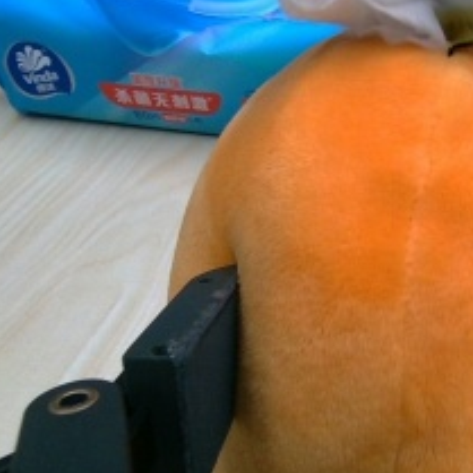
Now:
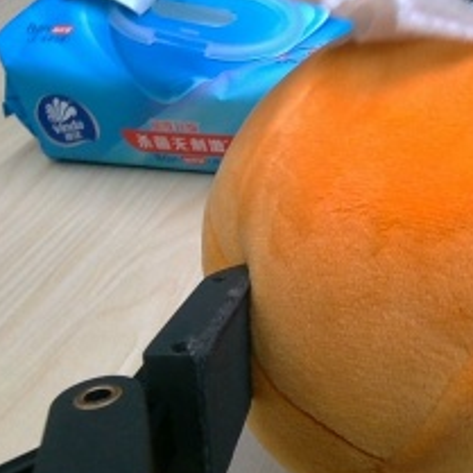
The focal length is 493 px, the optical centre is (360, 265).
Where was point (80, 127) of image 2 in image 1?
[54, 79]
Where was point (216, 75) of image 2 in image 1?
[201, 30]
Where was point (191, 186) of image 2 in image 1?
[171, 145]
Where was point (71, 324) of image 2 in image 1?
[51, 276]
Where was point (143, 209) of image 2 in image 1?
[122, 165]
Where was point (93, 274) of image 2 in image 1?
[72, 228]
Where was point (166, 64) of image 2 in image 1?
[149, 16]
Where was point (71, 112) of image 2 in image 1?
[44, 61]
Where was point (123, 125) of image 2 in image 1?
[101, 78]
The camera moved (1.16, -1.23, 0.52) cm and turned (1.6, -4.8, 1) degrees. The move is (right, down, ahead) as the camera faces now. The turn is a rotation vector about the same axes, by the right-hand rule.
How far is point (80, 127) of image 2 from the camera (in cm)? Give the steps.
Same point in image 1: (54, 79)
Lens distortion: small
Without the rotation = (54, 79) rotated by (-1.6, 4.8, -1) degrees = (108, 107)
Shift in x = 108 − 80 = 28 px
Pixels from centre = 108 − 360 = -252 px
Depth = (focal length × move right − pixels from centre × move ahead) / shift = (493 × 1.16 − (-252) × 0.52) / 28 = (571.88 − (-131.04)) / 28 = 702.92 / 28 = 25.1 cm
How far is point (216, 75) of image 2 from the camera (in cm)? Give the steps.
Same point in image 1: (201, 30)
Lens distortion: small
Without the rotation = (201, 30) rotated by (-1.6, 4.8, -1) degrees = (243, 54)
Shift in x = 243 − 216 = 27 px
Pixels from centre = 243 − 360 = -117 px
Depth = (focal length × move right − pixels from centre × move ahead) / shift = (493 × 1.16 − (-117) × 0.52) / 27 = (571.88 − (-60.84)) / 27 = 632.72 / 27 = 23.4 cm
